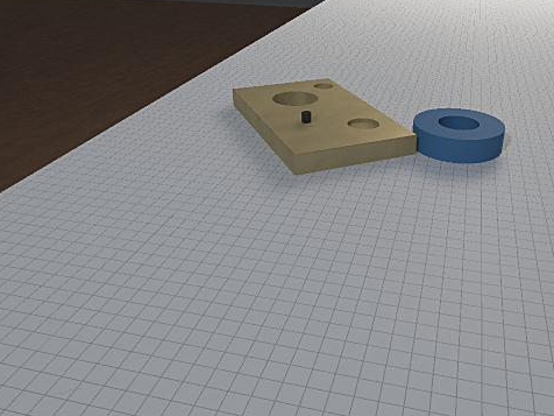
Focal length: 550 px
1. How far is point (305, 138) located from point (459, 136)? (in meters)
~0.11 metres
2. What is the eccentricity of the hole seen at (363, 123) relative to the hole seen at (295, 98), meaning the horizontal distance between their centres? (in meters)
~0.08 metres
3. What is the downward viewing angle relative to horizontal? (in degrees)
~29 degrees
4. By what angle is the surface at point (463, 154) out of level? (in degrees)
~90 degrees
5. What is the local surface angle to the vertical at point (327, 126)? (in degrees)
~90 degrees
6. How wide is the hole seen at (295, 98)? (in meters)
~0.04 metres
